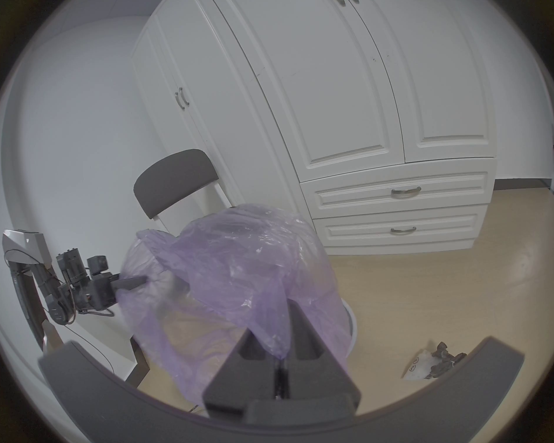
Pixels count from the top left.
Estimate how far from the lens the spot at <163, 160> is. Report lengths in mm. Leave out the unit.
558
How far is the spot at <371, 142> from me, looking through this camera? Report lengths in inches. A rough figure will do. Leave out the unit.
16
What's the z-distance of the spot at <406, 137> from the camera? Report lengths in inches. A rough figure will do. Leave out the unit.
14
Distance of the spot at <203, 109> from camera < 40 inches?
yes
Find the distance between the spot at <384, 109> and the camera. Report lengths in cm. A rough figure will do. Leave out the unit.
33
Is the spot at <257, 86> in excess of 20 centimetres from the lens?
yes
